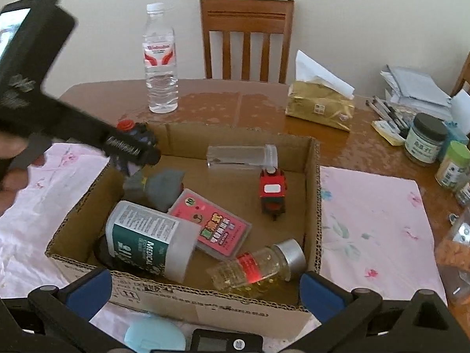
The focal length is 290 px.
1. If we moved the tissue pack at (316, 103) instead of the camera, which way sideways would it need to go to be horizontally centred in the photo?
Left
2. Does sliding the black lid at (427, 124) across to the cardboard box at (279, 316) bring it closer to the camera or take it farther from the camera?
Closer
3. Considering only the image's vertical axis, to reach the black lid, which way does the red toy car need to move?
Up
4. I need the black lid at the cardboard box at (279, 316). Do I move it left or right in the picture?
Left
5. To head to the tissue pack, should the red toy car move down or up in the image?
Up
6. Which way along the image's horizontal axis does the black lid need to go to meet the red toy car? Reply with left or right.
Left
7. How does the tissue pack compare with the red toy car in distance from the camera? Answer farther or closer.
Farther
